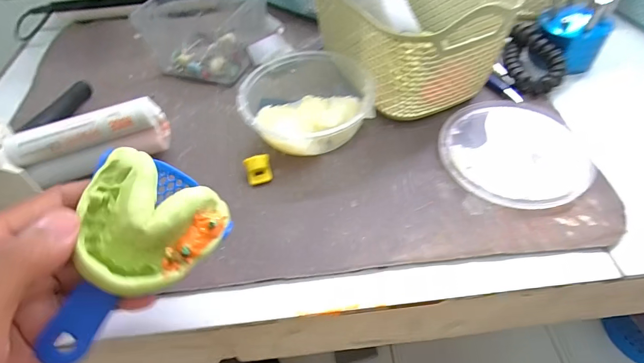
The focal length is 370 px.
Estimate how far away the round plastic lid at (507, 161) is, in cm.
28.0
